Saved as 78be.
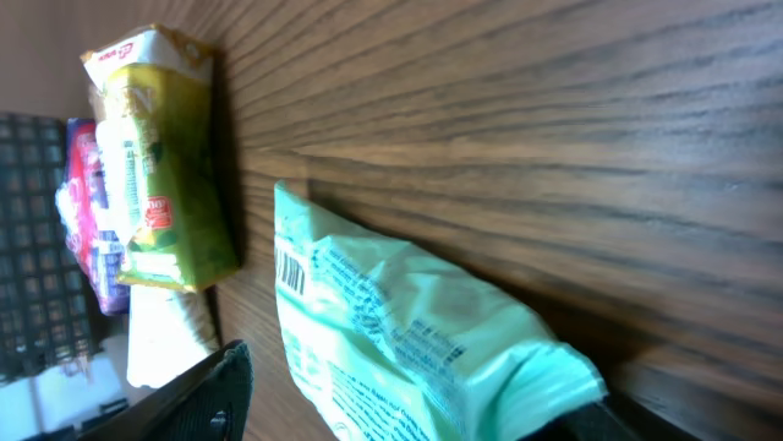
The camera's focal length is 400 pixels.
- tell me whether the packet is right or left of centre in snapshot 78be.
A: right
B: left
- B
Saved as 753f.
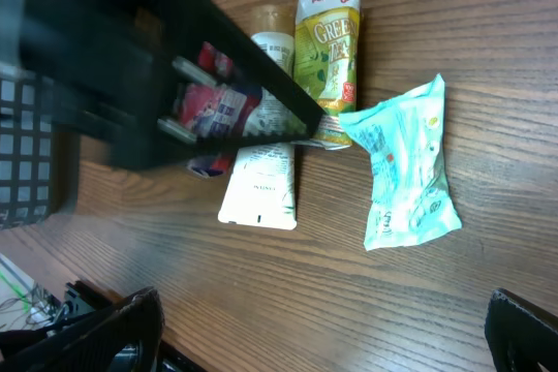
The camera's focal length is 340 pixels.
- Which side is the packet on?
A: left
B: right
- B
